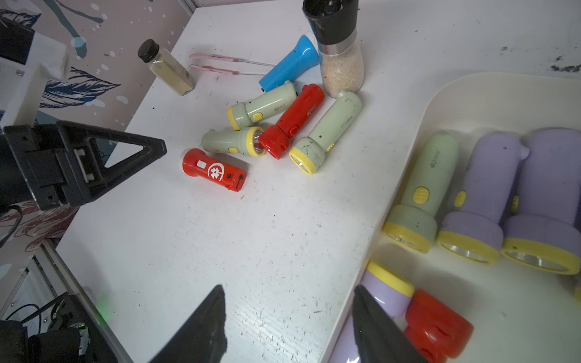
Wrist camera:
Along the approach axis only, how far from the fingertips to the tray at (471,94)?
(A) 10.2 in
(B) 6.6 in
(B)

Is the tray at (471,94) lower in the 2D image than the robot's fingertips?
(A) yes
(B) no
(B)

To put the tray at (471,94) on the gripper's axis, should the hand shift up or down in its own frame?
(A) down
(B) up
(B)

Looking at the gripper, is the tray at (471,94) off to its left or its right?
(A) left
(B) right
(B)

